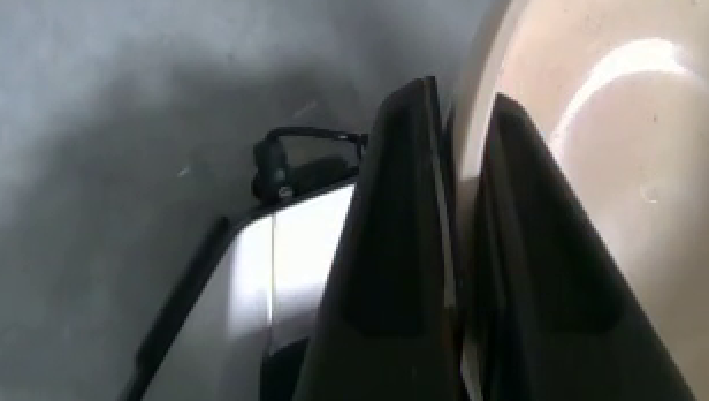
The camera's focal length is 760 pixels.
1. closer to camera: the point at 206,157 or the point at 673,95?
The point at 673,95.
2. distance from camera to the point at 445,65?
82.2 cm.
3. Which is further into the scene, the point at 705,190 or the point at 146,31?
The point at 146,31.
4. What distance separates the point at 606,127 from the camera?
15.8 cm.
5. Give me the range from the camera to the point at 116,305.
74.4 cm.
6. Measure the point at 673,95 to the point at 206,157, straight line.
63.1 cm.
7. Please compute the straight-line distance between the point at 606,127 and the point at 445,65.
67.9 cm.
